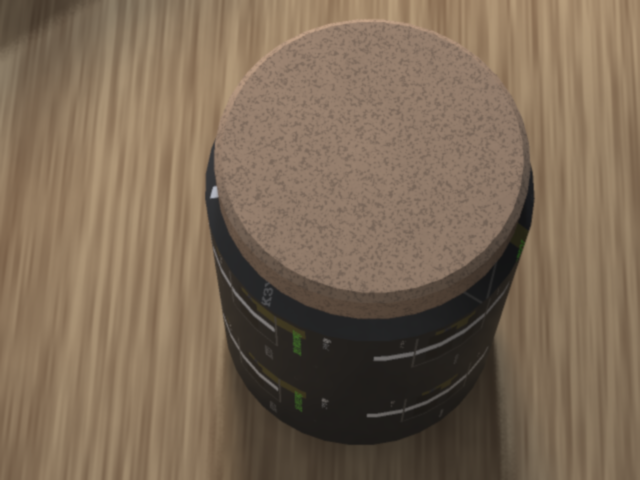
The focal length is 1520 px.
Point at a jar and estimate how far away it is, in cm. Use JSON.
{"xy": [366, 226], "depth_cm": 37.5}
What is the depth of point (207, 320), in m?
0.496
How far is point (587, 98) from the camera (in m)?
0.529
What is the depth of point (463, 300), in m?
0.385
